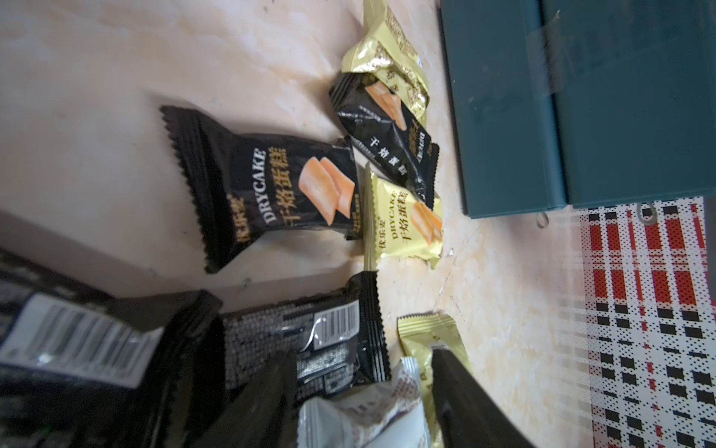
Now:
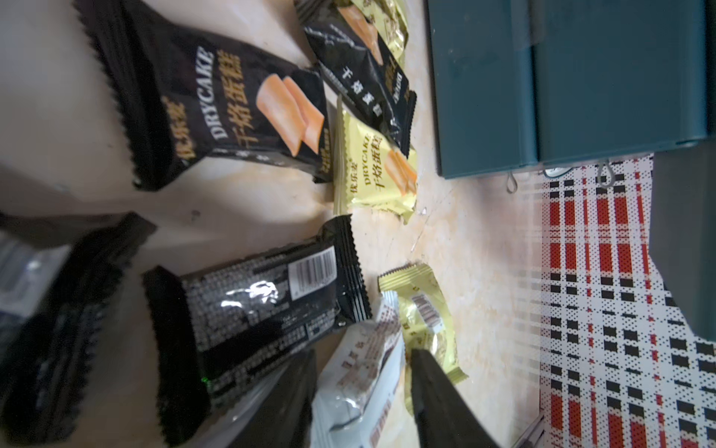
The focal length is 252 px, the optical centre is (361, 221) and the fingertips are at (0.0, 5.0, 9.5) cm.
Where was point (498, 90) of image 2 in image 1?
[520, 136]
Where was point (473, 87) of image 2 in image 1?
[495, 133]
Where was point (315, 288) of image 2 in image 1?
[337, 340]
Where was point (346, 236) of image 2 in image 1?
[371, 291]
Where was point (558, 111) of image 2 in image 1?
[584, 156]
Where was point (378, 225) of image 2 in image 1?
[406, 271]
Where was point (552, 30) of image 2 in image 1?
[572, 79]
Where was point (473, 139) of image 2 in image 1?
[498, 182]
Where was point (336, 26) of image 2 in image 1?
[364, 106]
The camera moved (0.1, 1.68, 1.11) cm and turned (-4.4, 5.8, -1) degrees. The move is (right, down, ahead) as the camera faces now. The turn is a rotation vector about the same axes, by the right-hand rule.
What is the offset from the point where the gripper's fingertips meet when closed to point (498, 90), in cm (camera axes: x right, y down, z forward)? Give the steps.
Match in image 1: (520, 136)
Lens distortion: small, but non-square pixels can throw off triangulation
Depth ≈ 18.9 cm
Right of the camera ≈ 10.2 cm
Down from the camera ≈ -9.2 cm
Offset = (right, down, depth) - fingertips = (10.2, -9.2, 18.9) - (0.0, 5.0, 9.5) = (10.2, -14.2, 9.4) cm
Between the fingers? no
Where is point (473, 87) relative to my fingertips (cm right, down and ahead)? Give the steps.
Match in image 1: (495, 133)
Lens distortion: small, but non-square pixels can throw off triangulation
Depth ≈ 20.1 cm
Right of the camera ≈ 8.9 cm
Down from the camera ≈ -10.0 cm
Offset = (right, down, depth) - fingertips = (8.9, -10.0, 20.1) - (0.0, 5.0, 9.5) = (8.9, -15.0, 10.6) cm
Between the fingers? no
